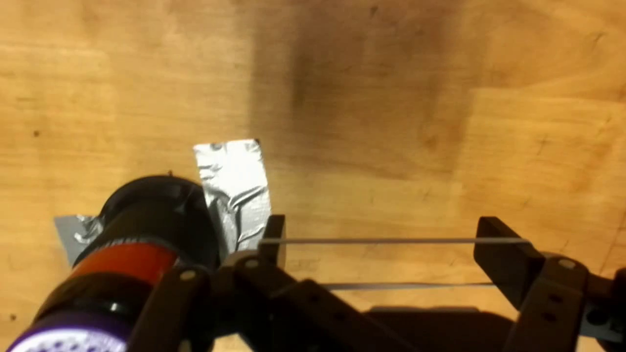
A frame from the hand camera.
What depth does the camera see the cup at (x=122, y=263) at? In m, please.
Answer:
0.189 meters.
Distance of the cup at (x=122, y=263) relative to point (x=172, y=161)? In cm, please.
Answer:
9.8 centimeters.
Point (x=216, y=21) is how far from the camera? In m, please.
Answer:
0.236 meters.
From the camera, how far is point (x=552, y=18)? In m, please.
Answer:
0.248 meters.
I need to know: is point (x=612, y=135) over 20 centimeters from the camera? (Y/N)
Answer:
Y.
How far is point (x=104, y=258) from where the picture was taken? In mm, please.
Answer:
192 millimeters.
